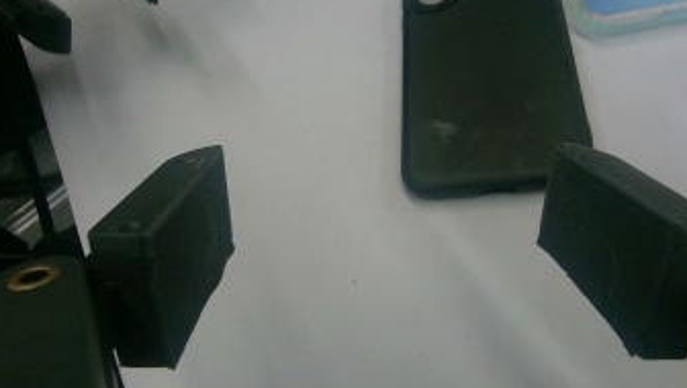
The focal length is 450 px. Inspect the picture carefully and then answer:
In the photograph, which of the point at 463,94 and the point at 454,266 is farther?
the point at 463,94

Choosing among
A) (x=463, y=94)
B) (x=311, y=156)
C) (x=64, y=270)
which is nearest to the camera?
(x=64, y=270)

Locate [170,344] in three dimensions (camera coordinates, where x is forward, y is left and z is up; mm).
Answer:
(75, 29, -25)

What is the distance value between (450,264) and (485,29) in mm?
114

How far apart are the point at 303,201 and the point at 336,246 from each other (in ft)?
0.098

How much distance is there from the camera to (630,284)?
77mm

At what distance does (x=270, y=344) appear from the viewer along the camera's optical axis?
0.191 metres

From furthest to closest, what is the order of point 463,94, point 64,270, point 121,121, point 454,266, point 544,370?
point 121,121 > point 463,94 > point 454,266 > point 544,370 > point 64,270

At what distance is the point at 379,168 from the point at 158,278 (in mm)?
147

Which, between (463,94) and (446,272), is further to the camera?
(463,94)

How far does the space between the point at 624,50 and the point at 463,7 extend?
0.077m

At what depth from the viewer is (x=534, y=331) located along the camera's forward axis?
0.518 feet

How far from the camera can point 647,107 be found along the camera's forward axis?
0.178 metres

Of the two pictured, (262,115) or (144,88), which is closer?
(262,115)

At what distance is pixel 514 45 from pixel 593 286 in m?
0.146

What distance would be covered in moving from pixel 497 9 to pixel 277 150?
0.430 ft

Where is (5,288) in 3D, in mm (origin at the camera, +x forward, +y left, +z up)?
(65, 49, -14)

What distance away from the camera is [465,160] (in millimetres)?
184

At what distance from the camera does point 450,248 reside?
7.13 inches

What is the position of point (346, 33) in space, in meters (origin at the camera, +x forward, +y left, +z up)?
(0.254, -0.002, 0.093)

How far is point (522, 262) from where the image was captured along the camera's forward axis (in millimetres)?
169

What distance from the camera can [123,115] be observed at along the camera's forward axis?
291 millimetres

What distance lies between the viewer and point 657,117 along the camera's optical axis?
175mm
